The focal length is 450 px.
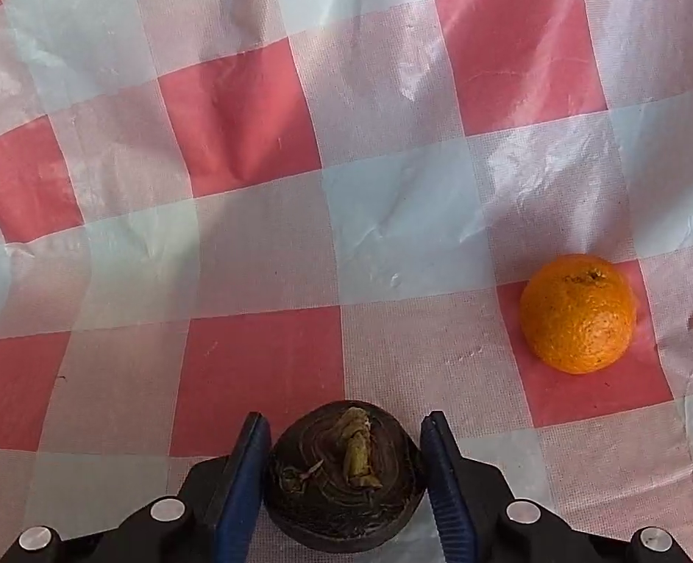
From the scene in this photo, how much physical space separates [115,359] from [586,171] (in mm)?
188

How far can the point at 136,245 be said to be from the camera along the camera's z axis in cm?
18.6

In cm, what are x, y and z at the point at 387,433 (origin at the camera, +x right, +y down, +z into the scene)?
(1.0, 3.7, 10.6)

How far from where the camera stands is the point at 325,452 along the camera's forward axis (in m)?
0.099

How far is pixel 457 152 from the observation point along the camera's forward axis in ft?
0.512

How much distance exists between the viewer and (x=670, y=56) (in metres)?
0.116

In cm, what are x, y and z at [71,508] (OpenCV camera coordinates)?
(-9.1, 7.3, 11.5)

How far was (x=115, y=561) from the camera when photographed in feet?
0.189

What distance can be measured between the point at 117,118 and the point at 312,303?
4.37 inches

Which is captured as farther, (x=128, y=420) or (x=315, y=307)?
(x=315, y=307)

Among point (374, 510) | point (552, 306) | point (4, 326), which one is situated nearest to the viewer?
point (374, 510)

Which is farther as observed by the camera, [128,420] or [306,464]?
[128,420]

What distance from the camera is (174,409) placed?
140mm

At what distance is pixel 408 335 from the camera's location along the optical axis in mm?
153

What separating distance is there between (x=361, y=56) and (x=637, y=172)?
4.22 inches

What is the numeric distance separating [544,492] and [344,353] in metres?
0.078

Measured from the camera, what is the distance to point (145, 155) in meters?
0.172

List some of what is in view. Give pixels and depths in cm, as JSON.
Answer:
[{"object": "orange", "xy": [577, 314], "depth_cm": 12.1}, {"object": "dark brown fruit", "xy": [346, 481], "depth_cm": 9.5}]
